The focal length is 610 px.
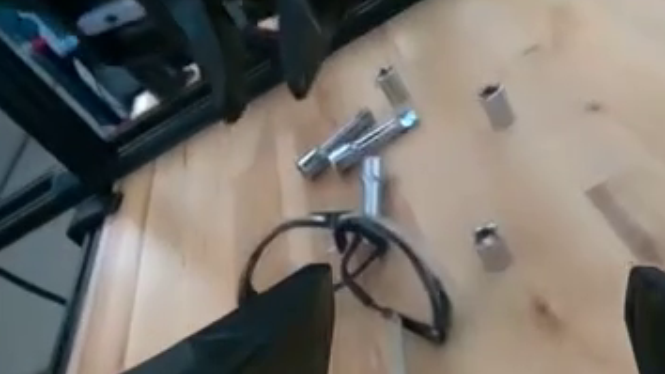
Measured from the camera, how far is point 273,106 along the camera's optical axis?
0.582 m

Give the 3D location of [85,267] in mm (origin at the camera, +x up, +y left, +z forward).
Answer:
(-69, 207, 554)

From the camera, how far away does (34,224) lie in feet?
2.174

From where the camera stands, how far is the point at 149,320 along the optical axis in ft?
1.469

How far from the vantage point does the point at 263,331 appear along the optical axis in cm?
7.8

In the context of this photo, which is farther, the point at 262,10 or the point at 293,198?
the point at 293,198

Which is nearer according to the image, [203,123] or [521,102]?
[521,102]

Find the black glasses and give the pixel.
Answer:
[354,264]

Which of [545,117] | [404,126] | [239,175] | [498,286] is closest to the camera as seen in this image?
[498,286]

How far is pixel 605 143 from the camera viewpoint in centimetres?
32.6

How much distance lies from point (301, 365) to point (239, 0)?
0.244m

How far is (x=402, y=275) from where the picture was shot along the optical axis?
0.341 metres

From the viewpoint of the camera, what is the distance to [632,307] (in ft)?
0.321

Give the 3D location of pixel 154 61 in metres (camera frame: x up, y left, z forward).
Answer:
(0.063, 0.086, 0.316)

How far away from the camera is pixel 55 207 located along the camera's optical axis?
2.138ft

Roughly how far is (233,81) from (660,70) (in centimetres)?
25.4

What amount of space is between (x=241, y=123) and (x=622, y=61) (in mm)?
355

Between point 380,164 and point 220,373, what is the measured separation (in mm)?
350
